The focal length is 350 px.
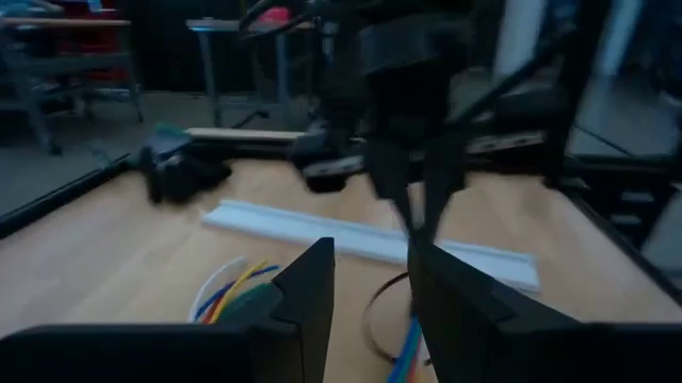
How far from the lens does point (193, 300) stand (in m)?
0.32

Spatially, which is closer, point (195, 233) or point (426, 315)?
point (426, 315)

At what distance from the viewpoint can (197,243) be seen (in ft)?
1.30

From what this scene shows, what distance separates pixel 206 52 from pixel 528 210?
2.59 m

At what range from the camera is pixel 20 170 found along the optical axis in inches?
93.69

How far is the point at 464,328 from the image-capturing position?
70mm

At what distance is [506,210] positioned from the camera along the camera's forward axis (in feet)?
1.57

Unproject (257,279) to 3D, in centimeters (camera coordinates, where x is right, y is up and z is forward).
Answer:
(-8.6, -8.5, 34.4)

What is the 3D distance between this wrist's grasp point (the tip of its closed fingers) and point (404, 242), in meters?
0.30

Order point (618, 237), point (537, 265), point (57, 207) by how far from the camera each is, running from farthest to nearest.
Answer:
point (57, 207)
point (618, 237)
point (537, 265)

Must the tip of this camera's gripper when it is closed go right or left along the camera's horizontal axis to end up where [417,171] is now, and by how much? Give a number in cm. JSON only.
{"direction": "right", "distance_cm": 4.0}

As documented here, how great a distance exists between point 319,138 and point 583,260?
0.33 metres

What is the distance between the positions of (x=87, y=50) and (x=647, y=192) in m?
4.12

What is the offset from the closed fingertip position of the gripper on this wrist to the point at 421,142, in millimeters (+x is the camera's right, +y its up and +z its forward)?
(41, 53, 116)

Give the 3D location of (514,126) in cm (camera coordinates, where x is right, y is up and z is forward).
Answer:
(12.0, 4.8, 24.1)

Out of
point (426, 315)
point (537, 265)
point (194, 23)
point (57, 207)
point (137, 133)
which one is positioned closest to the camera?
point (426, 315)

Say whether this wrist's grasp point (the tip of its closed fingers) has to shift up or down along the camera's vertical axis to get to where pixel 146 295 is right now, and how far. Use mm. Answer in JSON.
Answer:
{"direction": "down", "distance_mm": 75}

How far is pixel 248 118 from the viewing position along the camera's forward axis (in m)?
3.42

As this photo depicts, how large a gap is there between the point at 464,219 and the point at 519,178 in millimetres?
199

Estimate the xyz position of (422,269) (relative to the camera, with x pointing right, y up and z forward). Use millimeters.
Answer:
(21, -20, 91)

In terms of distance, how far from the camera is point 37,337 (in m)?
0.03

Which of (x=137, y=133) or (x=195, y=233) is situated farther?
(x=137, y=133)

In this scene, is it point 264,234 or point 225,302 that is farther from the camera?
point 264,234

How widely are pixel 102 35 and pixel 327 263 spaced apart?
412.6 centimetres

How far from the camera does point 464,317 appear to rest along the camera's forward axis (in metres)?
0.07

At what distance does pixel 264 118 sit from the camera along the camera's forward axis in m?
3.43

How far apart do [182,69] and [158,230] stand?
436.4 cm
